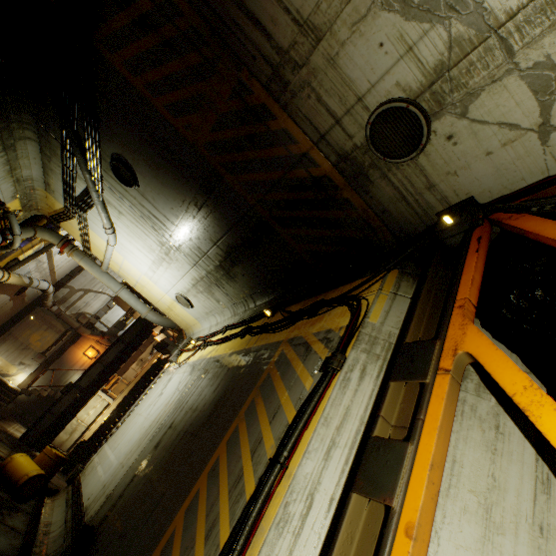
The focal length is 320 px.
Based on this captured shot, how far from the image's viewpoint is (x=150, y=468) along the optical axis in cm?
652

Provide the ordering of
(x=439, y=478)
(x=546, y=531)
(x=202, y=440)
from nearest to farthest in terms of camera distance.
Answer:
(x=439, y=478), (x=546, y=531), (x=202, y=440)

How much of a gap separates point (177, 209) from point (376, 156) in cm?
541

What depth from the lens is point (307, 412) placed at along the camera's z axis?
377 centimetres

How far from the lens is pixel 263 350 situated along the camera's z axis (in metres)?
6.54

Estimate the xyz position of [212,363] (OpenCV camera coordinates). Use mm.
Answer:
(-1777, 2326, 8735)

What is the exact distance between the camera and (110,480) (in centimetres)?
798

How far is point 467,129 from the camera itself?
3763mm

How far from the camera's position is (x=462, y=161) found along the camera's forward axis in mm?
4030

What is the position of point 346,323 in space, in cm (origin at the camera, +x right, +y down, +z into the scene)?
(103, 68, 473)

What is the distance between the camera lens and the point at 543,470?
9.83ft

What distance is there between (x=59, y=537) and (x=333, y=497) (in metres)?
8.26

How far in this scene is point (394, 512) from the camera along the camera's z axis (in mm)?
2241

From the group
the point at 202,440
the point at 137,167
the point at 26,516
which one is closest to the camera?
the point at 202,440

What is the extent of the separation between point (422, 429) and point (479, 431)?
121 centimetres

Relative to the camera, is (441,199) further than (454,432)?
Yes

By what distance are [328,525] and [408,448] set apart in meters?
1.18

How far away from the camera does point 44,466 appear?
393 inches

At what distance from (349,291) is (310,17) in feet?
12.3

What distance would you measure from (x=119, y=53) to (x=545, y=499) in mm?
8369

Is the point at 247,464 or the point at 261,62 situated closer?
the point at 247,464

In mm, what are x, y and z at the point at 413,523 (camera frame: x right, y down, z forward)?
(915, 1647, 2142)
